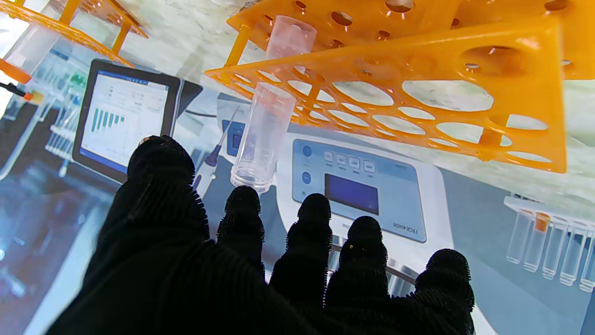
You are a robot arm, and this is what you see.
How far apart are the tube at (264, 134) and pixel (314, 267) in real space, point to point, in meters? 0.082
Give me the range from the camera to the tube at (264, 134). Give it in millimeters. 154
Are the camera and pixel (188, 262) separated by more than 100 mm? no
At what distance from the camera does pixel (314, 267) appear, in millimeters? 106
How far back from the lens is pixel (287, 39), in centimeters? 15.7
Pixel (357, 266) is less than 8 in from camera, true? yes
